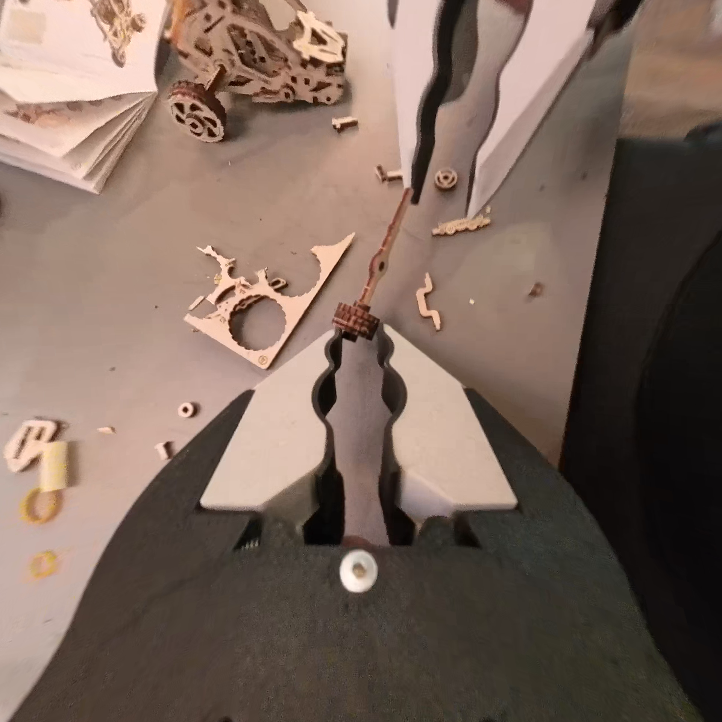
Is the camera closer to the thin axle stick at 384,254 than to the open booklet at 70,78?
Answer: Yes.
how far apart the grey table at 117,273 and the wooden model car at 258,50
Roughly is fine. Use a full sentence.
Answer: The distance of the grey table at 117,273 from the wooden model car at 258,50 is about 16 cm.
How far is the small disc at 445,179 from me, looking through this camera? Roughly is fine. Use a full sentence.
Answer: The small disc at 445,179 appears at a camera distance of 18 cm.
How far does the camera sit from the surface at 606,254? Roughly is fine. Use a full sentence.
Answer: Measured from the camera, the surface at 606,254 is 16 cm away.
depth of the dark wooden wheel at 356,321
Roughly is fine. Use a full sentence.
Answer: The dark wooden wheel at 356,321 has a depth from the camera of 14 cm.
